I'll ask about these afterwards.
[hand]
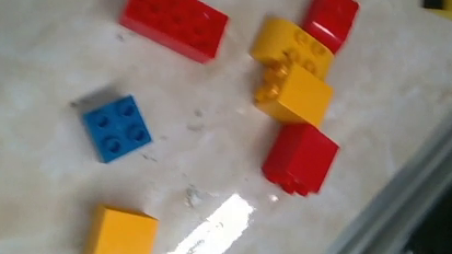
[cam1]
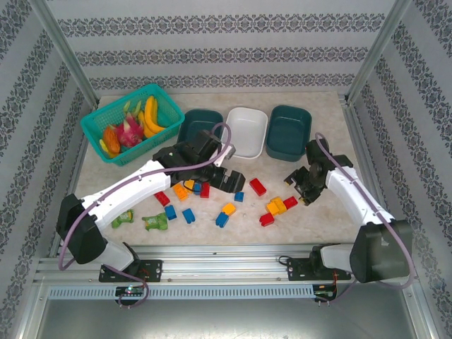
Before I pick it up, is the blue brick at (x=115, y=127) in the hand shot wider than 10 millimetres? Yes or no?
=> yes
